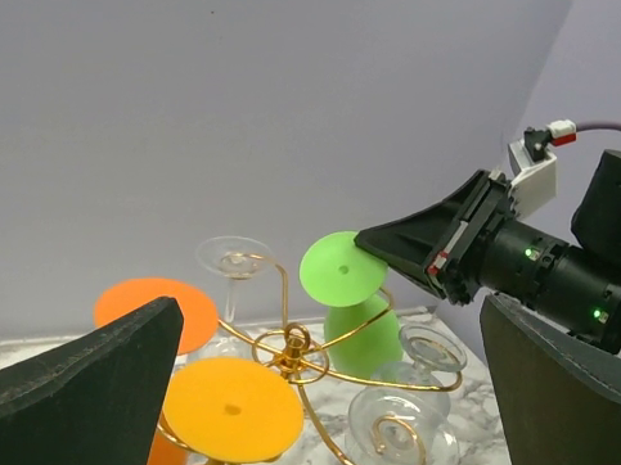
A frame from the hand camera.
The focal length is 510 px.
What depth would a depth sensor at the camera report for point (354, 163)? Report lengths in centimetres. Answer in JSON.
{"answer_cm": 83.8}
does the camera sit more than 30 centimeters from point (7, 93)
Answer in JSON.
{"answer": true}
What distance separates point (350, 45) from the camera? Report lengths in centimetres. Answer in JSON.
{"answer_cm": 71.8}
distance point (570, 153) and point (350, 45)
Report lengths in centimetres. Answer in JSON.
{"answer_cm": 44.9}
Measure point (354, 163) to point (7, 93), straight line. Report lengths in centimetres. Answer in JSON.
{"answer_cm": 48.1}
